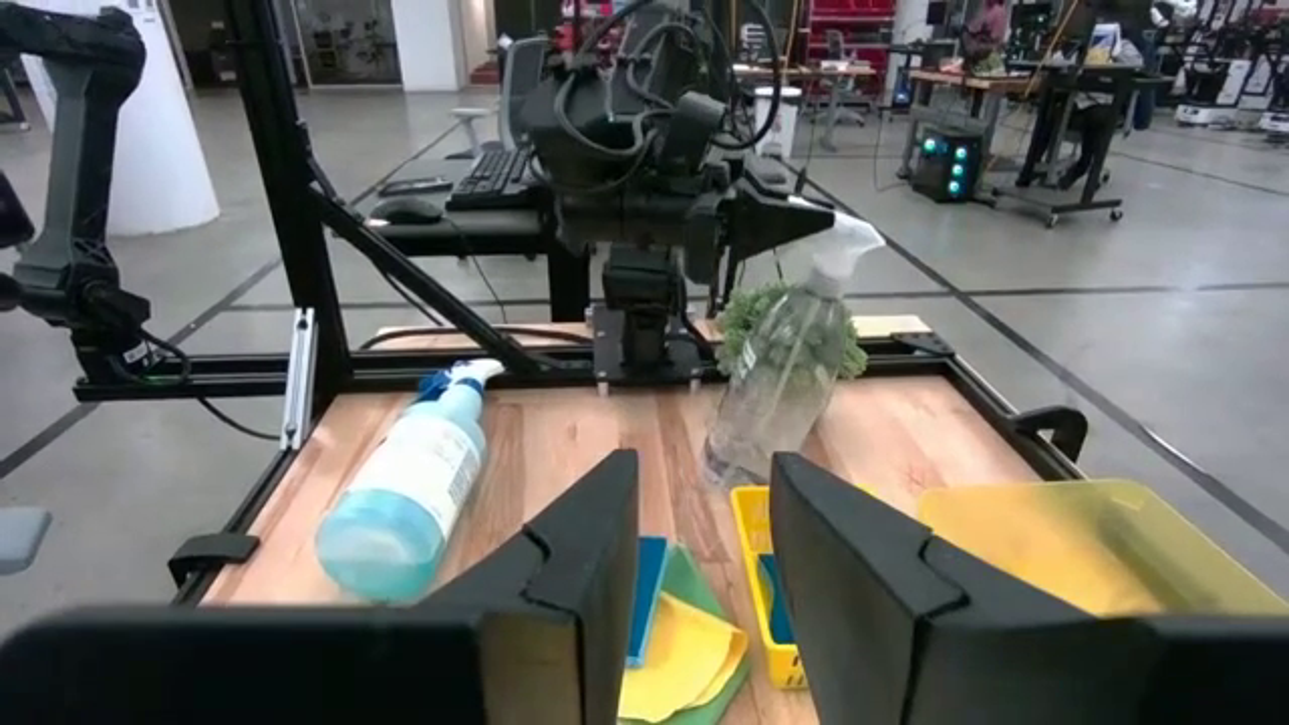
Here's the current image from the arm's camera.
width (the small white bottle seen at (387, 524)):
80 mm
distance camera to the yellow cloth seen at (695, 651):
436 mm
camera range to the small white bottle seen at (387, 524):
460 mm
